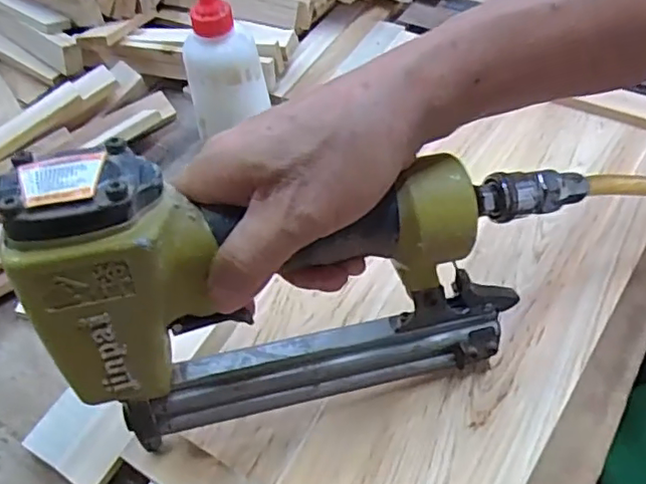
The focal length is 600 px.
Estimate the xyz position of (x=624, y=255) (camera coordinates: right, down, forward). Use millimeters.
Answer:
(191, 9, 392)

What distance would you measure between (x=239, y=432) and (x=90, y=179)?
0.601 feet

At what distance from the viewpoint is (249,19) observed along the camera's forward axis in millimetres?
596

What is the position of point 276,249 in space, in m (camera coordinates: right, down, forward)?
(-0.018, 0.003, 0.232)

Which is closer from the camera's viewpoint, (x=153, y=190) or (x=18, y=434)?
(x=153, y=190)

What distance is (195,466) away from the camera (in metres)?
0.32

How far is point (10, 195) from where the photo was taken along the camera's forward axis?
8.32 inches

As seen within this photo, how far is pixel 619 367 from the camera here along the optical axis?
1.191 ft

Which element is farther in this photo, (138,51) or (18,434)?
(138,51)

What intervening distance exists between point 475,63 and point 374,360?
0.537ft

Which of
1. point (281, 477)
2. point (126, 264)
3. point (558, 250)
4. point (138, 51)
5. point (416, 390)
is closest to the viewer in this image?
point (126, 264)

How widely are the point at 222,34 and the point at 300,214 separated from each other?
0.25 meters

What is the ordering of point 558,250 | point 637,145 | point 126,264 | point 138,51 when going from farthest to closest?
point 138,51, point 637,145, point 558,250, point 126,264

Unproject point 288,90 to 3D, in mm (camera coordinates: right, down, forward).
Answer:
(-30, -134, 533)

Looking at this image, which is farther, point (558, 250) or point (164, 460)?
point (558, 250)

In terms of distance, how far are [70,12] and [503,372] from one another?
0.50 metres

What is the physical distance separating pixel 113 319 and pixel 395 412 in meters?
0.18

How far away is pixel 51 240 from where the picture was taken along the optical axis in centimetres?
21.2

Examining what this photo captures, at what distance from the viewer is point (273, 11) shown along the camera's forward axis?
0.58m

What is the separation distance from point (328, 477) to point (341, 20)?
438 mm

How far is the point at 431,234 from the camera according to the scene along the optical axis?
0.26m

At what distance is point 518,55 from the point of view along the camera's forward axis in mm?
245

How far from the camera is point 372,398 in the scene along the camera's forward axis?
35.2 cm
